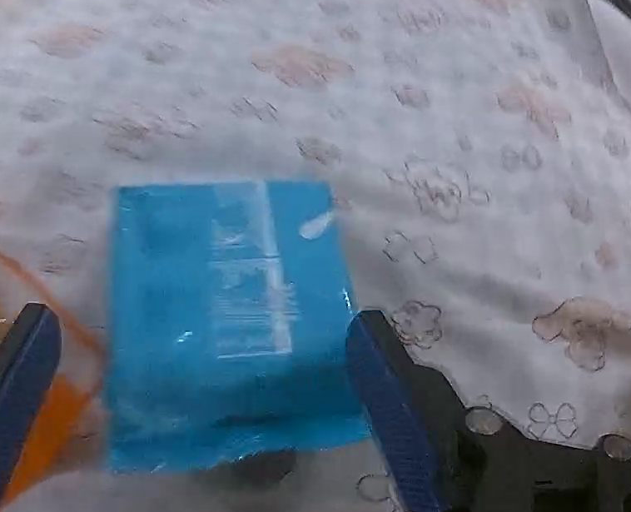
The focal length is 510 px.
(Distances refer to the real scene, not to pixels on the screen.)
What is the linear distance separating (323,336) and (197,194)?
0.057 meters

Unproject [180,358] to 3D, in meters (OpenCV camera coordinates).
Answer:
(-0.033, 0.026, 0.123)

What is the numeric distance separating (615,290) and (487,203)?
0.075m

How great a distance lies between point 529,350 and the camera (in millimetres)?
183

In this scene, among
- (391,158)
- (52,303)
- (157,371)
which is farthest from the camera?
(391,158)

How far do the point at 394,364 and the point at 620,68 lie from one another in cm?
31.0

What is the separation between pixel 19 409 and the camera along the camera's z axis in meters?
0.083

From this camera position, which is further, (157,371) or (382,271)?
(382,271)

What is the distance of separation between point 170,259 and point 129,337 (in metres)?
0.025

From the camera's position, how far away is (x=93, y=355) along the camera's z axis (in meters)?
0.156

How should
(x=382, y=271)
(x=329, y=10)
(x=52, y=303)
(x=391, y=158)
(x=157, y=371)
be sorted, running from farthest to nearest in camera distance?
1. (x=329, y=10)
2. (x=391, y=158)
3. (x=382, y=271)
4. (x=52, y=303)
5. (x=157, y=371)

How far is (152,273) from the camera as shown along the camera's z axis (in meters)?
0.133

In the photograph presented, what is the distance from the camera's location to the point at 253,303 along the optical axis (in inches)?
5.28

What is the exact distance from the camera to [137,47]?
0.245 metres

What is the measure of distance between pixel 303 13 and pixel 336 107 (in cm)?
8.6

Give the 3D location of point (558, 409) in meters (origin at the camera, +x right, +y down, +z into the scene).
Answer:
(0.094, 0.059, 0.172)

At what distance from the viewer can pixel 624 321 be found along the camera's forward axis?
0.643ft

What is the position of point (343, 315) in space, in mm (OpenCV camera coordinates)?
(8, 16, 137)

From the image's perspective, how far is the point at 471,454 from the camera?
7.8 cm

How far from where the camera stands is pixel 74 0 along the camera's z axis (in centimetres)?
26.8

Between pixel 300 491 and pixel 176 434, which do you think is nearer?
pixel 176 434

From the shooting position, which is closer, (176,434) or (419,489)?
(419,489)

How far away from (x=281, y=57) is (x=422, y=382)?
20.9cm
